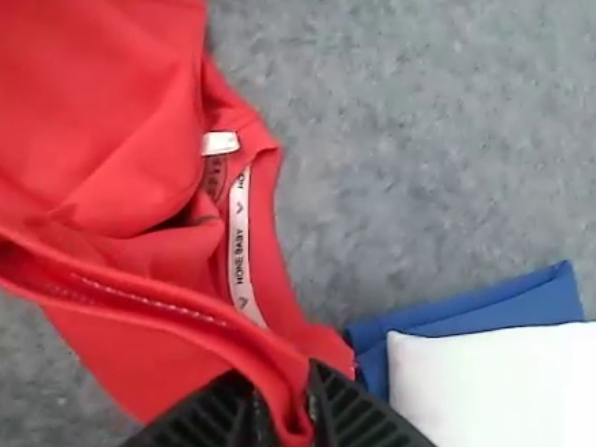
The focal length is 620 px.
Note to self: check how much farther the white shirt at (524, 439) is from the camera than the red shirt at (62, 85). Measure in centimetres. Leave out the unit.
5
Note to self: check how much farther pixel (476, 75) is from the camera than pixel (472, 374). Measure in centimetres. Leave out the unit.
5
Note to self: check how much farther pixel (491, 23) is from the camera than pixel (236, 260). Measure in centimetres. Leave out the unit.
8
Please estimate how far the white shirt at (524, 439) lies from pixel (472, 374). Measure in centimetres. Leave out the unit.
4
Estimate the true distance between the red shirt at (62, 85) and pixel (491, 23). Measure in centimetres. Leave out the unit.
22
